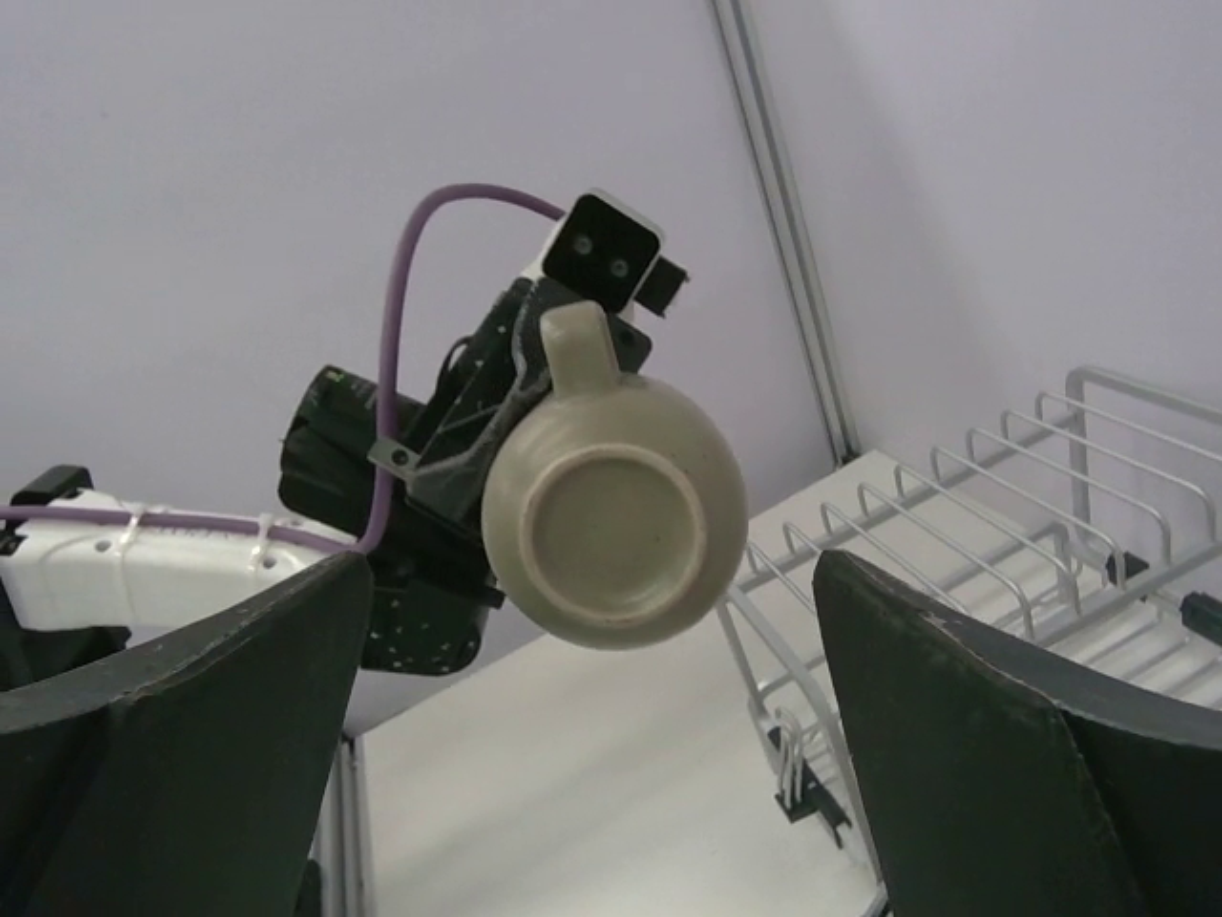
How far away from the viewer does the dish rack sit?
Approximately 61.4 cm.
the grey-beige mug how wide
Approximately 6.0 cm.
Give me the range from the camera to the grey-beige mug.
Approximately 16.4 cm.
